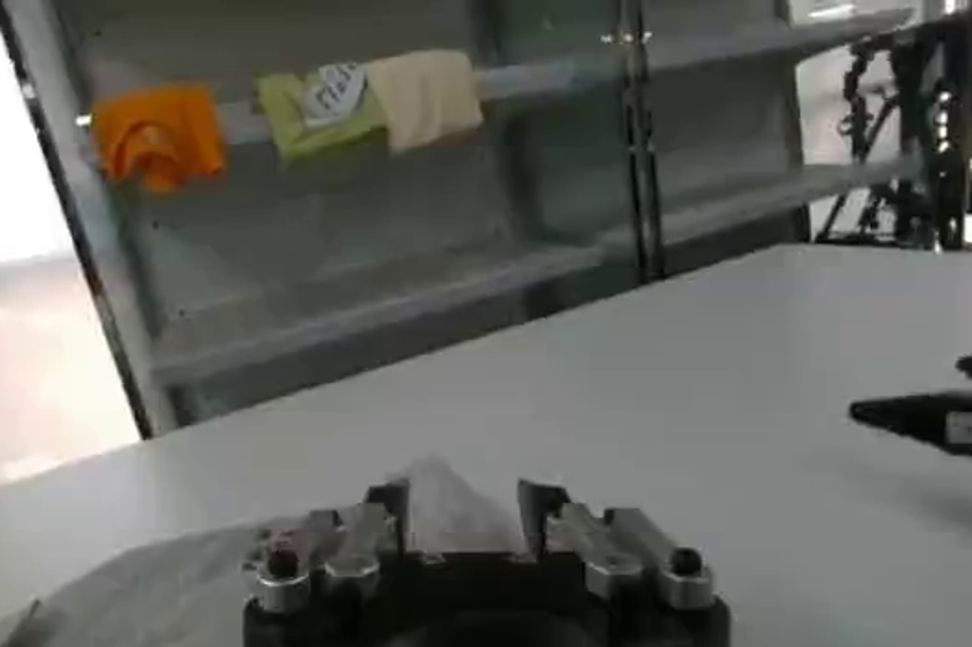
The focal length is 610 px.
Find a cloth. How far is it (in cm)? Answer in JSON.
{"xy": [157, 135], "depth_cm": 93.8}
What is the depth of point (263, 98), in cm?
100.5
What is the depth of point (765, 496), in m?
0.287
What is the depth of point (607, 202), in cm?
124.7
